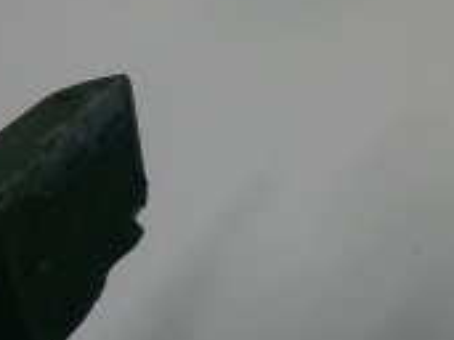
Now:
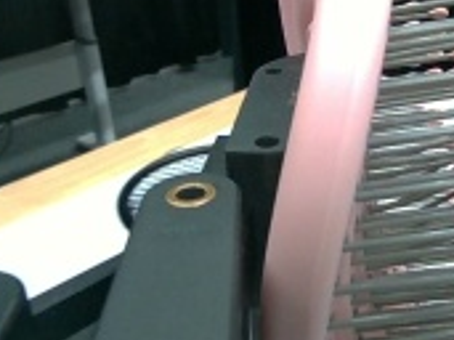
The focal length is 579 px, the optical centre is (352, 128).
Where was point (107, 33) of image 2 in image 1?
out of view
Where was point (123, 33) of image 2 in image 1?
out of view
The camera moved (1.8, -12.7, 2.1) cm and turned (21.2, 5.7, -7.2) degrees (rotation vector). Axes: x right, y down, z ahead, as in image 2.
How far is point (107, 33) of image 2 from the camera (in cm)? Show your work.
Same point in image 1: out of view, so can't triangulate
Depth ≈ 226.0 cm
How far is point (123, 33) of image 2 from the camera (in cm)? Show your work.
Same point in image 1: out of view, so can't triangulate
Depth ≈ 232.0 cm
